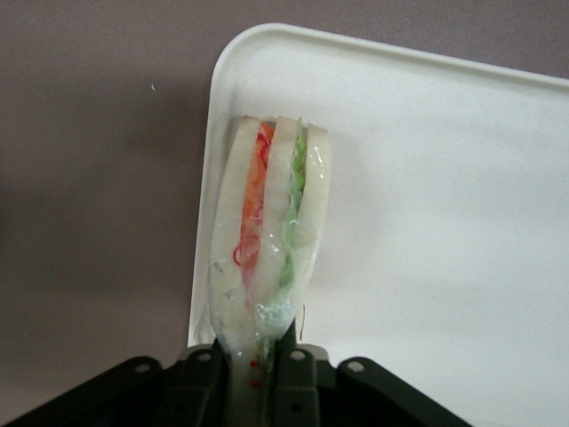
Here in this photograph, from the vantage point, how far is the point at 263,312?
0.130 m

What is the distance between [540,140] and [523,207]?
1.60 inches

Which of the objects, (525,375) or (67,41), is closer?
(67,41)

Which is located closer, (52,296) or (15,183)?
(15,183)

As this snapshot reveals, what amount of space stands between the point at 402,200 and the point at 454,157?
3.9 centimetres

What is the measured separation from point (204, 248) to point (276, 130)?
0.306 feet

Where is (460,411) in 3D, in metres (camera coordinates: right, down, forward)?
(0.137, 0.153, 0.271)

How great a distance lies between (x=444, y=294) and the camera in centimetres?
23.5

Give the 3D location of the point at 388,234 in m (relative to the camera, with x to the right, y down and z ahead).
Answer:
(0.065, 0.010, 0.221)

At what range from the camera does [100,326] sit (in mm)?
256

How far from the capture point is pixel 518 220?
0.216 meters

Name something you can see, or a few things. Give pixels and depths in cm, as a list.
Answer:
- sandwich (266, 259): 14.1 cm

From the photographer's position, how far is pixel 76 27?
187 mm

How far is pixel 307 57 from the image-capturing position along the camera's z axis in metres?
0.187

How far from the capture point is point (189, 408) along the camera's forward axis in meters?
0.085

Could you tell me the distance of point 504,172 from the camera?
0.206 meters

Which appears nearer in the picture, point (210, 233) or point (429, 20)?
point (429, 20)

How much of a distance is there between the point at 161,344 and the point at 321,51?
0.230 m
